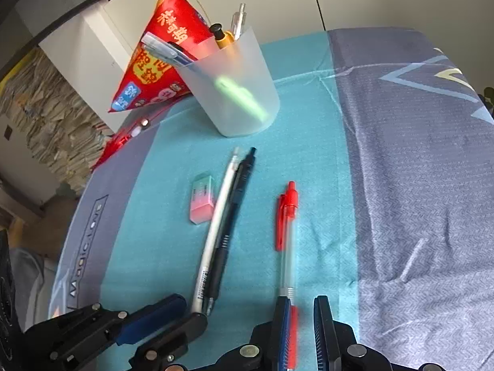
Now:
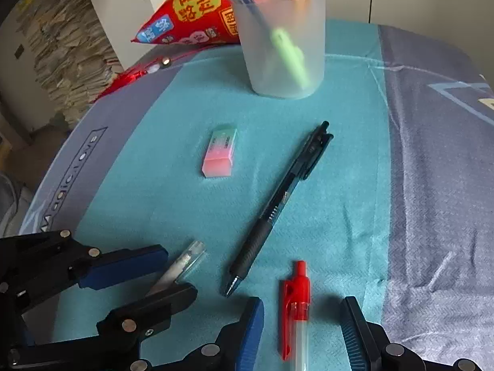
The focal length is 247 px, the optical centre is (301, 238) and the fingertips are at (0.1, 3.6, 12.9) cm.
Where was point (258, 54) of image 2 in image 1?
[212, 102]
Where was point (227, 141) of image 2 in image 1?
[205, 189]
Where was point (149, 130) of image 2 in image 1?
[143, 191]
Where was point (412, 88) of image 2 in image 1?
[364, 87]
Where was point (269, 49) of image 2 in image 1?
[220, 96]
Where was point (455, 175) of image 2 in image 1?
[417, 161]
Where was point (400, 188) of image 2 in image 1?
[361, 190]
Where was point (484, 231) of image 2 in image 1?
[457, 208]
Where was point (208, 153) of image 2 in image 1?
[192, 203]
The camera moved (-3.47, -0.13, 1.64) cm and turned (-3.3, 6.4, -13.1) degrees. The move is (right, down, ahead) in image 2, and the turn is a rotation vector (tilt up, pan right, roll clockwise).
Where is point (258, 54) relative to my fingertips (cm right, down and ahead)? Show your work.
In image 1: (212, 102)
Lens distortion: large, but it has little effect on this depth
With the camera's turn undone = (212, 102) rotated by (3.3, -6.4, 13.1) degrees = (214, 55)
Parallax in x = 214 - 258 = -44 px
Pixels from centre = 214 - 301 = -87 px
Depth = (focal length * move right - pixels from centre * move ahead) / parallax = (247 * (-3.47) - (-87) * 1.64) / (-44) = (-857.09 - (-142.68)) / (-44) = -714.41 / (-44) = 16.2 cm
Right of the camera: about -3.6 cm
Down from the camera: about -15.4 cm
From the fingertips = (right, down, depth) - fingertips = (-3.6, -15.4, 16.2) - (0.1, 3.6, 12.9) = (-3.7, -19.0, 3.3) cm
If I closed now, would that point be between the fingertips? no
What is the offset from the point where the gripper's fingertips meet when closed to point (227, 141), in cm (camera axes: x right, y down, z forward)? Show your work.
In image 1: (205, 189)
Lens distortion: large, but it has little effect on this depth
With the camera's turn undone = (205, 189) rotated by (3.3, -6.4, 13.1) degrees = (187, 146)
Parallax in x = 187 - 227 = -40 px
Pixels from centre = 187 - 301 = -114 px
Depth = (focal length * move right - pixels from centre * move ahead) / parallax = (247 * (-3.47) - (-114) * 1.64) / (-40) = (-857.09 - (-186.96)) / (-40) = -670.13 / (-40) = 16.8 cm
Right of the camera: about -5.5 cm
Down from the camera: about -7.3 cm
From the fingertips = (right, down, depth) - fingertips = (-5.5, -7.3, 16.8) - (0.1, 3.6, 12.9) = (-5.6, -10.9, 3.9) cm
If I closed now, would that point be between the fingertips? no
